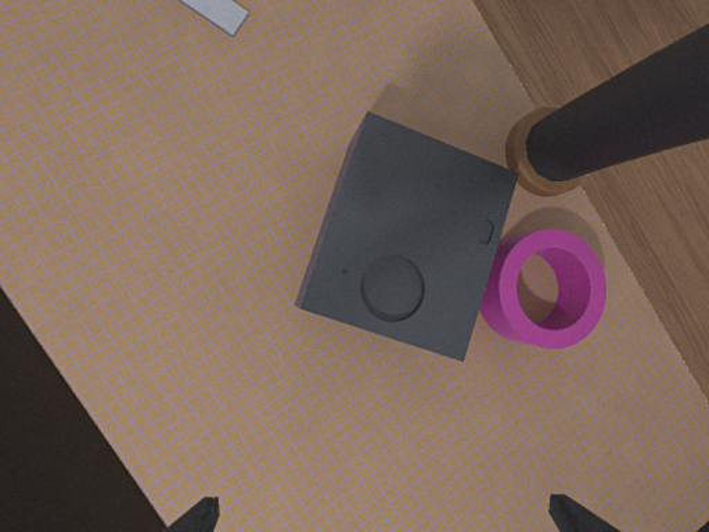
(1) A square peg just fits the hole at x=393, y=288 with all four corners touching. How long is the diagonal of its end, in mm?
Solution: 53
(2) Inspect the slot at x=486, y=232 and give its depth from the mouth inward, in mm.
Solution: 4
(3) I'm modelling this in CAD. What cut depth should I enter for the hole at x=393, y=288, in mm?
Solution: 9
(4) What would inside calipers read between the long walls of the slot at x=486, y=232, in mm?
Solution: 11
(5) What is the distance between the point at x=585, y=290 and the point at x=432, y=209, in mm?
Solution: 183
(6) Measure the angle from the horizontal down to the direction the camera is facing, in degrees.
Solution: 79
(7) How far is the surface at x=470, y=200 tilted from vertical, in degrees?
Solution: 90
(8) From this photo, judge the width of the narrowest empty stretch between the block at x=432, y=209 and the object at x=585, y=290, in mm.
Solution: 25
